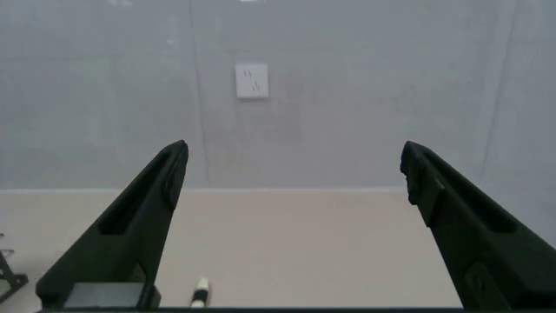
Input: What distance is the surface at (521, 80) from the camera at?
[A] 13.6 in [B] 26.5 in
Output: B
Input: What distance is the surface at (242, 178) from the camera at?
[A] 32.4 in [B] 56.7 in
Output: A
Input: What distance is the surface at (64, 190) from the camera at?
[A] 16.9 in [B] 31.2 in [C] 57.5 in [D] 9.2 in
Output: B
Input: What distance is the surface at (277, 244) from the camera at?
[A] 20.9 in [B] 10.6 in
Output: A
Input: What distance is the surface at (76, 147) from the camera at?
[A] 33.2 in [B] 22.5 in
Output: A
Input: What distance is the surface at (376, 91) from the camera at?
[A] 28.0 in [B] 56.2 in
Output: A
